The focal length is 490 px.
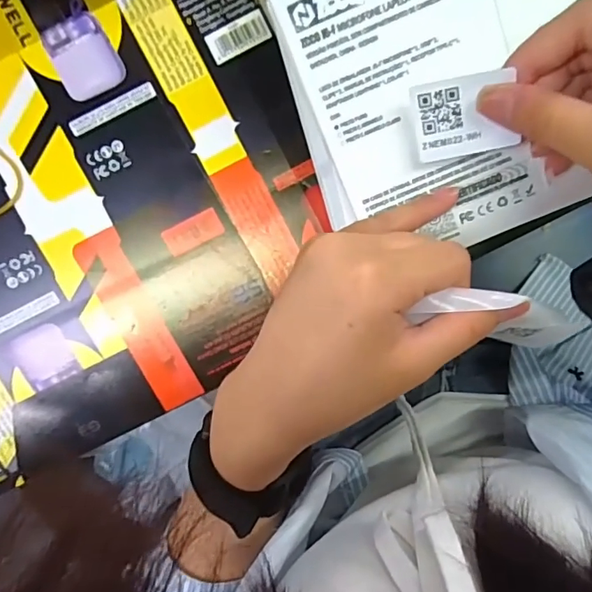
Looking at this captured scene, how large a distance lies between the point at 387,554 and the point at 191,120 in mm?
226

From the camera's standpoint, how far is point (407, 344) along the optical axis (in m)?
0.173

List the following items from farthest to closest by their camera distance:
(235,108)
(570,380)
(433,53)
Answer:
(570,380) → (235,108) → (433,53)

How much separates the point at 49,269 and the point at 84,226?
0.100ft

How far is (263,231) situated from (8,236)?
0.130m

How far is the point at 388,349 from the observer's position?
171 millimetres

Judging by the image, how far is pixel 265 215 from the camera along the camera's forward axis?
26.6 centimetres

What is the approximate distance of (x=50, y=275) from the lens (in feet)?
0.925

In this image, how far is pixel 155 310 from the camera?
0.277 metres

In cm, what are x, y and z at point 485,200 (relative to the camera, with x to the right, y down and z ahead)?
(8.3, -4.1, 20.6)

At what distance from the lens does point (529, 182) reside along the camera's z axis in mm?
201

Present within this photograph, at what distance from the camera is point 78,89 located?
26.9 cm

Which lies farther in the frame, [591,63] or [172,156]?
[172,156]

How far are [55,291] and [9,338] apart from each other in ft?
0.119

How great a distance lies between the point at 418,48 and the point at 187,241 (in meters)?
0.147

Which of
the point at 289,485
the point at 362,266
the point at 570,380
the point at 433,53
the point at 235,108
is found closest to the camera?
the point at 362,266

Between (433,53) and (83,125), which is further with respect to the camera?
(83,125)

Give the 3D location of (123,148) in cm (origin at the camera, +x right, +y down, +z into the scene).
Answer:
(-8.5, -7.4, 27.0)

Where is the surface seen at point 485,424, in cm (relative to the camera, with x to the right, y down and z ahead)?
(12.4, 8.4, 30.2)

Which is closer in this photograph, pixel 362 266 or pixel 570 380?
pixel 362 266

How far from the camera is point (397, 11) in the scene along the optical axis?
192 mm

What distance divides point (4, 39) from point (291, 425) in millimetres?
237

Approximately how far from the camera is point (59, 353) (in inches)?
11.21
